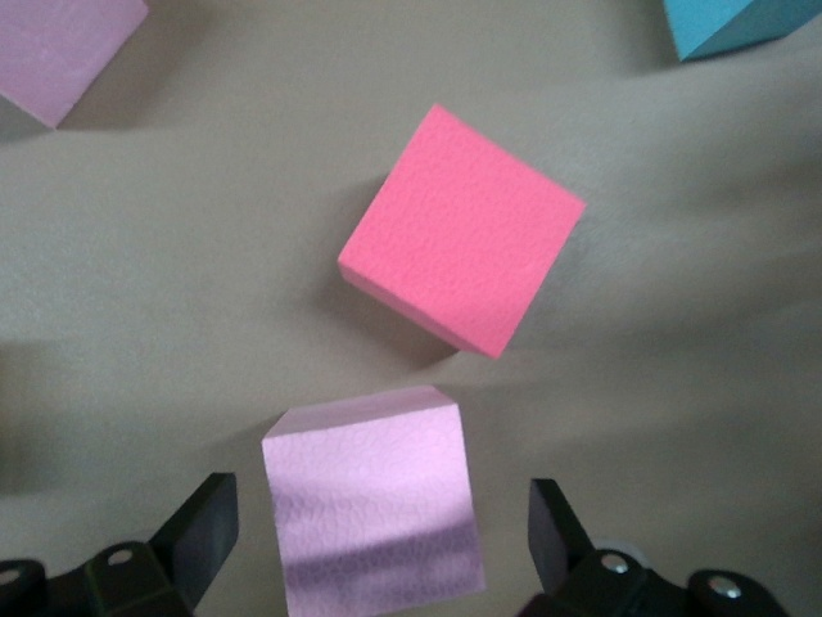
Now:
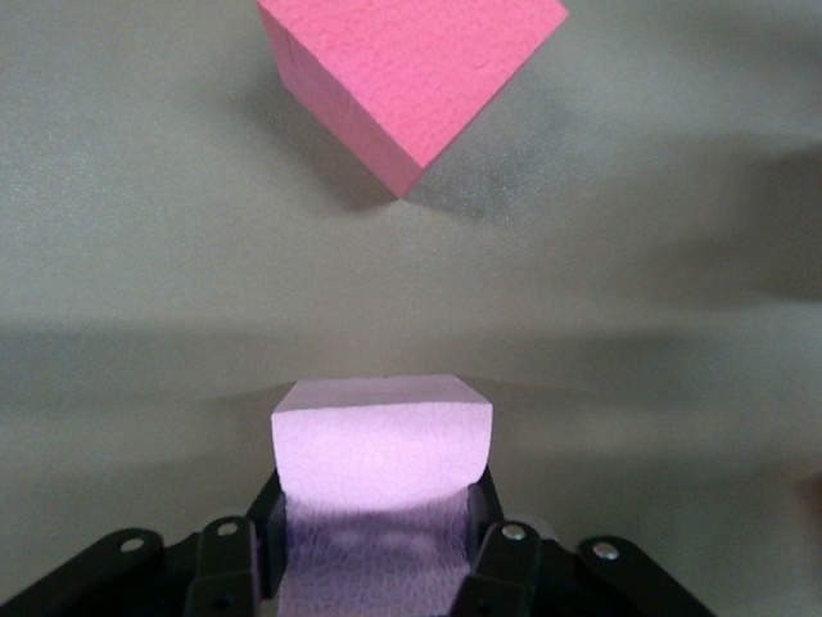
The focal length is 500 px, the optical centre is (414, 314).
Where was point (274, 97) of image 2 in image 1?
[339, 289]
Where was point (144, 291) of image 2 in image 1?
[264, 479]
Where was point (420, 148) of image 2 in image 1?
[492, 344]
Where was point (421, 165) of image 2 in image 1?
[495, 356]
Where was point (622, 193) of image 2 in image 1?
[652, 294]
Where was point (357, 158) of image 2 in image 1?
[419, 323]
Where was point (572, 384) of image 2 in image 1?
[648, 473]
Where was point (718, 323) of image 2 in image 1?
[767, 386]
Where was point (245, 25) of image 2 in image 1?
[304, 237]
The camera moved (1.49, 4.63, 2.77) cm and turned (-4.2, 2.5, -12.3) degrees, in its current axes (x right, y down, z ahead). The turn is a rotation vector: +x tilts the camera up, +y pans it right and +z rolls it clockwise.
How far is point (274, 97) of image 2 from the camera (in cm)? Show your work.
Match in image 1: (339, 289)
Lens distortion: small
With the camera's turn undone = (339, 289) rotated by (4.2, -2.5, 12.3) degrees = (327, 234)
Shift in y = 234 − 97 = 137 px
Pixels from centre = 234 − 314 = -80 px
Depth = (focal length × move down − pixels from centre × move ahead) ÷ shift = (500 × 4.63 − (-80) × 2.77) ÷ 137 = (2315 − (-221.6)) ÷ 137 = 2536.6 ÷ 137 = 18.5 cm
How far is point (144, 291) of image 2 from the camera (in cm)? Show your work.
Match in image 1: (264, 479)
Lens distortion: small
With the camera's turn undone = (264, 479) rotated by (4.2, -2.5, 12.3) degrees = (215, 404)
Shift in y = 404 − 291 = 113 px
Pixels from centre = 404 − 314 = 90 px
Depth = (focal length × move down − pixels from centre × move ahead) ÷ shift = (500 × 4.63 − 90 × 2.77) ÷ 113 = (2315 − 249.3) ÷ 113 = 2065.7 ÷ 113 = 18.3 cm
